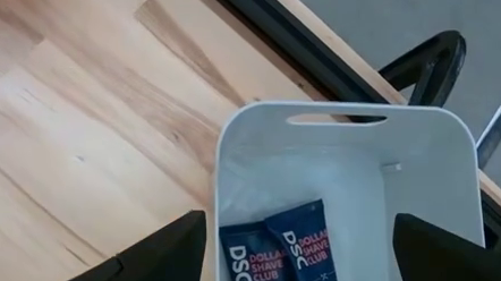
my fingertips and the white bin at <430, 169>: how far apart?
14.5 centimetres.
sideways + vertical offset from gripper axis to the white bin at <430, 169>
Right 8.9 centimetres, down 2.5 centimetres.
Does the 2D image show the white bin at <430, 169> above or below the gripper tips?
Above.
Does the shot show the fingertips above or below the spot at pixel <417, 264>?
Above.
